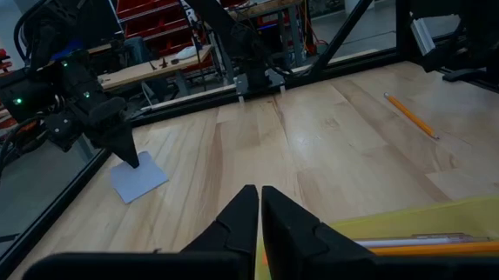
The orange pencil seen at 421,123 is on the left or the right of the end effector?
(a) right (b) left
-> (a)
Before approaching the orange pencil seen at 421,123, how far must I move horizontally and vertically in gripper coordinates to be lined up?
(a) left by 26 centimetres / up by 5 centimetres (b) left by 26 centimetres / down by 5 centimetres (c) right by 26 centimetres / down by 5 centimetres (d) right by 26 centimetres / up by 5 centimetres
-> (c)
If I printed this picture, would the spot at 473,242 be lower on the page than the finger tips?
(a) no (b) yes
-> (b)
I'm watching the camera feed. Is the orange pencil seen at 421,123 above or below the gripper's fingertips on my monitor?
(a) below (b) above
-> (b)
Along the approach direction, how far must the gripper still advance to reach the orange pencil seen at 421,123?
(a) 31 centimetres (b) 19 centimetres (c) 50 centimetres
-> (a)
